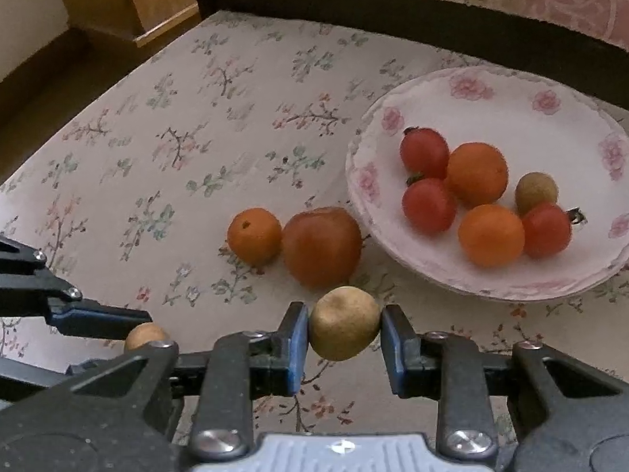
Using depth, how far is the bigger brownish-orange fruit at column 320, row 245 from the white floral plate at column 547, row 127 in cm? Close to 18.2 cm.
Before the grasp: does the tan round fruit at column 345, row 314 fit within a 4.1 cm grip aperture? yes
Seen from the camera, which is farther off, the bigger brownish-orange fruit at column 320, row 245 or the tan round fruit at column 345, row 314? My answer is the bigger brownish-orange fruit.
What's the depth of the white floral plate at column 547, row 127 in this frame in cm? About 27.2 cm.
